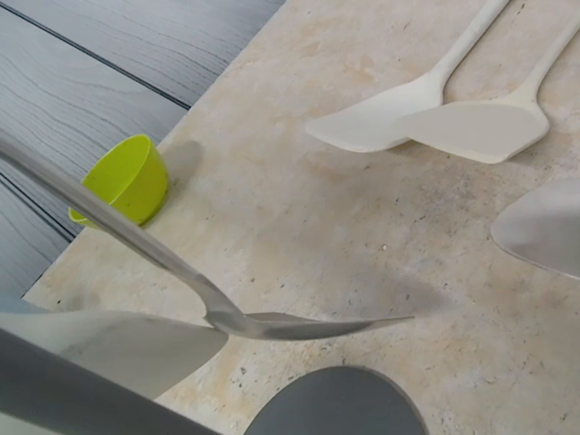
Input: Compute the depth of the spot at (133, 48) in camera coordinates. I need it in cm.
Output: 68
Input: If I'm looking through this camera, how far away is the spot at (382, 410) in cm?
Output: 26
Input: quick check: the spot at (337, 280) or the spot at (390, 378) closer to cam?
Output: spot at (390, 378)
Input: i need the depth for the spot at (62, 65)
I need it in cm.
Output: 65
